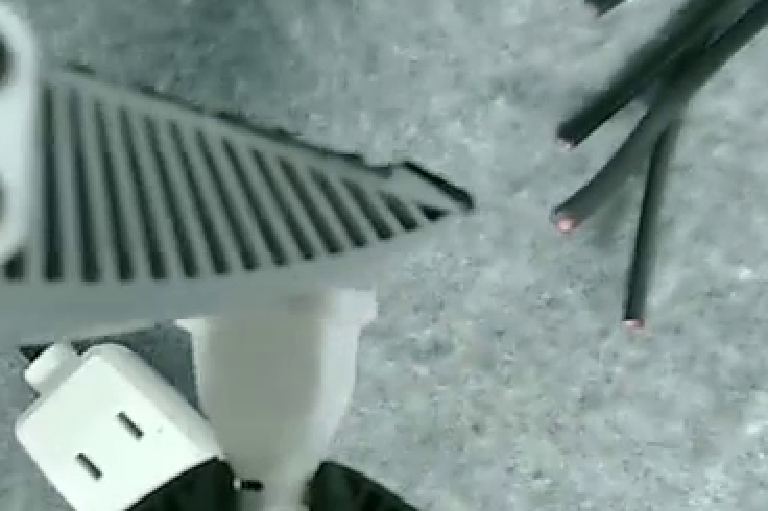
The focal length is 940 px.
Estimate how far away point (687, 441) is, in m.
0.220
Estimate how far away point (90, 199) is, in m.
0.089
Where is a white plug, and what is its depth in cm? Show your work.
Position in the image: (109, 432)
Edges: (44, 475), (161, 377)
Apparent span = sqrt((161 - 44)^2 + (475 - 377)^2) = 153 px
True span: about 3.2 cm
Distance = focal length * true span / apparent span = 940 * 3.2 / 153 = 19.7 cm
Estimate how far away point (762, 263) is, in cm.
21.9
